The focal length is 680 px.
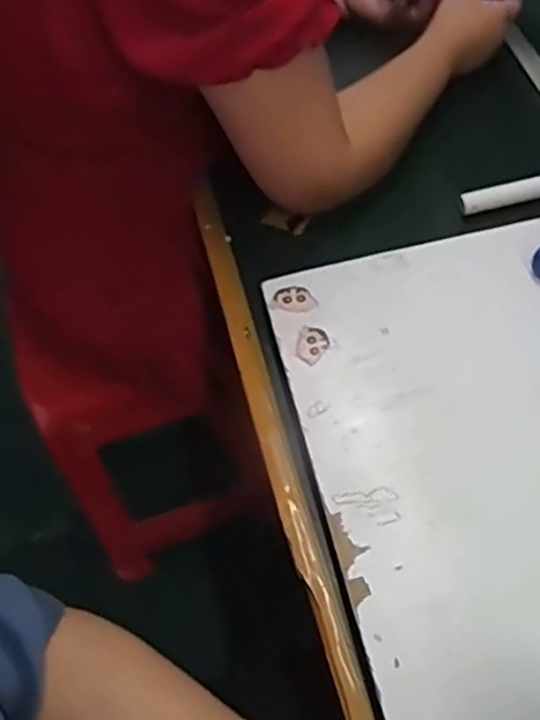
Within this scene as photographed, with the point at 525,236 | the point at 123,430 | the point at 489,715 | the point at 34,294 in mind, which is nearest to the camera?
the point at 489,715

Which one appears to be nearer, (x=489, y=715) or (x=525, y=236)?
(x=489, y=715)

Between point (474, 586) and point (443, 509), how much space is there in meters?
0.06

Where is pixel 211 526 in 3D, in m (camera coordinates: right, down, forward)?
(-0.103, 0.322, 1.287)

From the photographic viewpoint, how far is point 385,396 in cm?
54.3

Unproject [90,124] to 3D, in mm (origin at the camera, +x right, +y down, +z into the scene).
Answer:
(-148, -200, 667)

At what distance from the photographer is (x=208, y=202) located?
0.71 meters

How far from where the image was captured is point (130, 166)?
701 millimetres

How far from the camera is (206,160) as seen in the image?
692 millimetres

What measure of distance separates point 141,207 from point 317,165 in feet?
0.60

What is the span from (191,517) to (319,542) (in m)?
0.80

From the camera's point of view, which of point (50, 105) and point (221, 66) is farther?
point (50, 105)

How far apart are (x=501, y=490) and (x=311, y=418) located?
15.9 centimetres

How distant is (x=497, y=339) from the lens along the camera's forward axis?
0.56 metres

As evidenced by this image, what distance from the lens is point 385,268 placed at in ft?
2.06

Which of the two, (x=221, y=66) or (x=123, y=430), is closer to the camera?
(x=221, y=66)

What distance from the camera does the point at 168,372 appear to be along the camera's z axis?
2.865ft

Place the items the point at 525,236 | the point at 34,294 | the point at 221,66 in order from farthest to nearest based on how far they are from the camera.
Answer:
the point at 34,294, the point at 525,236, the point at 221,66

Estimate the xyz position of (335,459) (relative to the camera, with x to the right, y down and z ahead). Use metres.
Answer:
(0.053, 0.079, 0.517)

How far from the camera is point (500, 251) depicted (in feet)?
2.04

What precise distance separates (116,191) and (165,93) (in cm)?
11.9

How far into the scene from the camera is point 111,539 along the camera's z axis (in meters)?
1.24

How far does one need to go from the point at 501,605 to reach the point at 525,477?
0.10m
